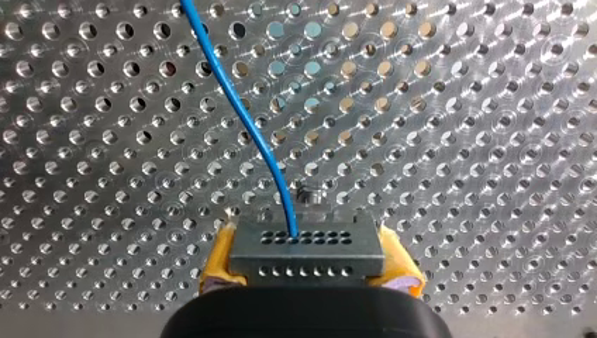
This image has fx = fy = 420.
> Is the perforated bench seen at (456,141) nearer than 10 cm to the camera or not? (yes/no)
No.
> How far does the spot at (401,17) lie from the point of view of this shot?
22.3 cm.
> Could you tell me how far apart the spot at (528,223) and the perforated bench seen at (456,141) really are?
8.0 cm.
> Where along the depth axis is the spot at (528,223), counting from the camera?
27.7 cm.
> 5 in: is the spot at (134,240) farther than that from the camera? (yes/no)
Yes.
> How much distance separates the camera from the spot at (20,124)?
25.3 cm.
